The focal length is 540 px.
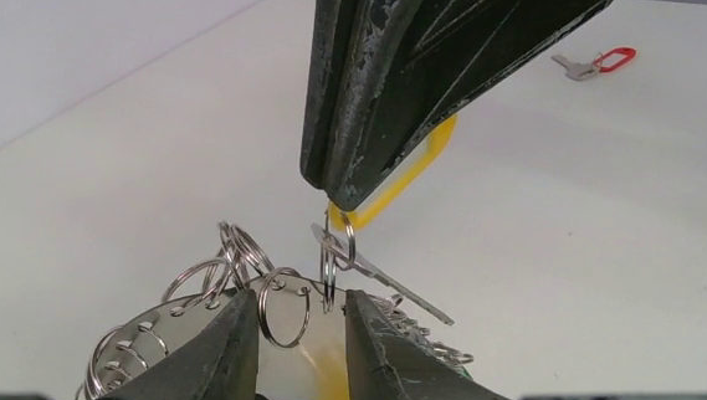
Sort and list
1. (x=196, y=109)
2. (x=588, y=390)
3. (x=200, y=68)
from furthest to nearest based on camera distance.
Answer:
(x=200, y=68), (x=196, y=109), (x=588, y=390)

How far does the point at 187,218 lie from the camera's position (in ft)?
1.409

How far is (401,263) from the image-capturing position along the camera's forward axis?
1.183 ft

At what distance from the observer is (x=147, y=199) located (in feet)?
1.501

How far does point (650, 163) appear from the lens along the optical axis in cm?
40.8

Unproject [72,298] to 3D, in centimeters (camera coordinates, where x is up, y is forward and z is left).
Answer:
(-7.2, 37.3, 20.7)

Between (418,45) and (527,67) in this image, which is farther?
(527,67)

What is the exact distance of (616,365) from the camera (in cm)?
28.5

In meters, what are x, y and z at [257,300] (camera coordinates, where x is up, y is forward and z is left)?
(-0.030, 0.155, 0.028)

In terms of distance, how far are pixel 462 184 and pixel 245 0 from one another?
0.508 m

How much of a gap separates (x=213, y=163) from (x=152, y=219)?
81 mm

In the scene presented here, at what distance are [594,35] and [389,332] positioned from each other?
1.806 feet

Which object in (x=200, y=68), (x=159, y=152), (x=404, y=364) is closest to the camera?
(x=404, y=364)

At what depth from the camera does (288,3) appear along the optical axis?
780 mm

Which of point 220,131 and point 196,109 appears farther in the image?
point 196,109

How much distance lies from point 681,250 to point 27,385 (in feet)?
1.370

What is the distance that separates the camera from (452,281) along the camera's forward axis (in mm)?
344

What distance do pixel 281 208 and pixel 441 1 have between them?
1.083 feet

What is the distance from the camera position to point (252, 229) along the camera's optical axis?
0.408 meters

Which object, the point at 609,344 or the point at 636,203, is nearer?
the point at 609,344

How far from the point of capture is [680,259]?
0.336 m

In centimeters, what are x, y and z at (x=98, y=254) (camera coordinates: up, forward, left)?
(-4.3, 40.8, 20.2)

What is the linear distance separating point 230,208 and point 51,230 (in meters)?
0.160
